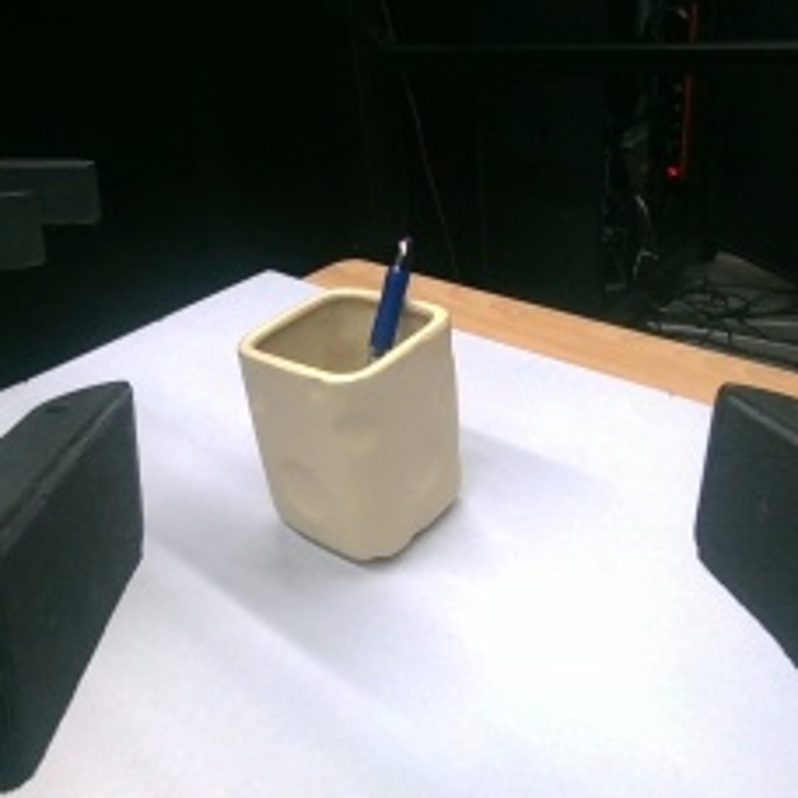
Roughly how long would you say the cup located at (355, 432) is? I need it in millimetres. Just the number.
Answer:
137
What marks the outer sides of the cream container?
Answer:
shallow rounded dents
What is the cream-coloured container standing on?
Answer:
a white sheet
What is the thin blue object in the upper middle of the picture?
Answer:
a pen
